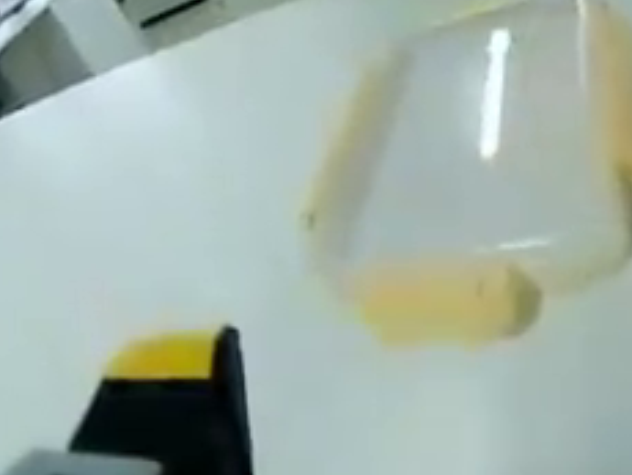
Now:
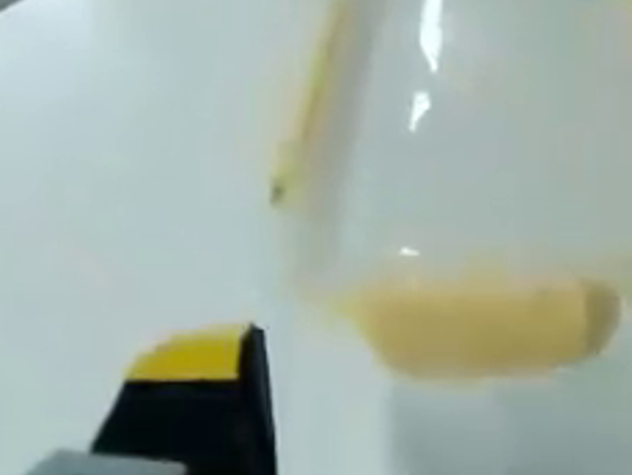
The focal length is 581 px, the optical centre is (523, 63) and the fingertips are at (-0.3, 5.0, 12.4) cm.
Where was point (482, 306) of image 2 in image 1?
[440, 297]
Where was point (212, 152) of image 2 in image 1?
[262, 195]
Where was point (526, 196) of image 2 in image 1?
[489, 220]
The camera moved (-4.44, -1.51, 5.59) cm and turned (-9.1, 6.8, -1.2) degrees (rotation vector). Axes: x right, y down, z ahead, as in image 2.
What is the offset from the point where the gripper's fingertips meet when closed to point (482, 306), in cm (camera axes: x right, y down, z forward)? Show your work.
Match in image 1: (440, 297)
Lens distortion: significant, but it mostly cancels in the depth
Corrected for the turn = (440, 297) rotated by (9.1, -6.8, 1.2) degrees = (370, 197)
Parallax in x = 370 - 482 = -112 px
Pixels from centre = 370 - 523 = -153 px
Depth = (focal length * move right - pixels from centre * move ahead) / parallax = (581 * (-4.44) - (-153) * 5.59) / (-112) = (-2579.64 - (-855.27)) / (-112) = -1724.37 / (-112) = 15.4 cm
Right of the camera ≈ -1.2 cm
Down from the camera ≈ 6.9 cm
From the fingertips = (right, down, depth) - fingertips = (-1.2, 6.9, 15.4) - (-0.3, 5.0, 12.4) = (-0.9, 1.9, 3.0) cm
Is that point where the fingertips would close? no
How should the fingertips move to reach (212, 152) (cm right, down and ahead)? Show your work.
Match in image 1: (262, 195)
Lens distortion: too large to triangulate
Depth by eye ≈ 22.7 cm
Right of the camera ≈ -13.6 cm
Down from the camera ≈ 3.9 cm
From the fingertips = (right, down, depth) - fingertips = (-13.6, 3.9, 22.7) - (-0.3, 5.0, 12.4) = (-13.3, -1.1, 10.3) cm
Is that point where the fingertips would close? no
